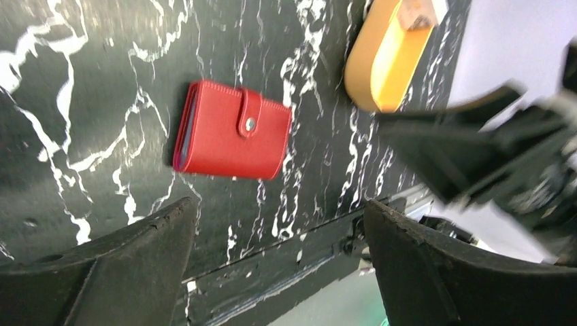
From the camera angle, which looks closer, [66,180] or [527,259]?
[66,180]

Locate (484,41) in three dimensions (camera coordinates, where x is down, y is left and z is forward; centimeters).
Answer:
(-27.7, -44.4, 64.2)

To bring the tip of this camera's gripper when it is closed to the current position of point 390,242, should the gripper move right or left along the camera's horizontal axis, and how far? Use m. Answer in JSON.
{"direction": "right", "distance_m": 0.042}

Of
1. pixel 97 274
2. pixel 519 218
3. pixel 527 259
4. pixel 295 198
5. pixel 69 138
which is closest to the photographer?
pixel 97 274

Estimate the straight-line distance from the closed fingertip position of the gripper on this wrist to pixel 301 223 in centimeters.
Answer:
25.2

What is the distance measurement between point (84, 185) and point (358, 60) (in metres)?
0.303

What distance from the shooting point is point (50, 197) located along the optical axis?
0.187 metres

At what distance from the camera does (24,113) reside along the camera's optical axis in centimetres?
16.8

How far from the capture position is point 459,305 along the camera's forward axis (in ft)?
0.218

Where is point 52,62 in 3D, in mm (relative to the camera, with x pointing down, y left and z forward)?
(-61, 135, 170)

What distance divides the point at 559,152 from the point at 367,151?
0.886ft

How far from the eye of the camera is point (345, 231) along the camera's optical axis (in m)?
0.490

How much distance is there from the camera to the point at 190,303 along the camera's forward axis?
0.296 metres

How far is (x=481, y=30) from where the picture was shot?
2.108 feet

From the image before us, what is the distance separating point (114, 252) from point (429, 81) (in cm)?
62.0

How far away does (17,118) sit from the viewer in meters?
0.166

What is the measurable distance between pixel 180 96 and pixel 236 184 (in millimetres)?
103

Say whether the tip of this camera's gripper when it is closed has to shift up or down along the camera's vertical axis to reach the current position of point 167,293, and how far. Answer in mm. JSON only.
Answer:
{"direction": "down", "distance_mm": 30}

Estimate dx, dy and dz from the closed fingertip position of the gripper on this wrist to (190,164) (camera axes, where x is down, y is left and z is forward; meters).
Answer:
(-0.019, 0.070, 0.080)

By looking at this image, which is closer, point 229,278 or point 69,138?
point 69,138

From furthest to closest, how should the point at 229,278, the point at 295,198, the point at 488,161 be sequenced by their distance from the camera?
the point at 295,198, the point at 229,278, the point at 488,161

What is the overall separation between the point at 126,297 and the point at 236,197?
0.718 ft

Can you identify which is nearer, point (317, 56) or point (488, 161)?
point (488, 161)

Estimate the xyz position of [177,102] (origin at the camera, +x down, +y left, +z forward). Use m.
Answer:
(-0.049, 0.083, 0.230)

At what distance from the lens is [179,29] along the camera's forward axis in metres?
0.217

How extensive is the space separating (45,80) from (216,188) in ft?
0.492

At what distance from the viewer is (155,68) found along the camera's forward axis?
21.1cm
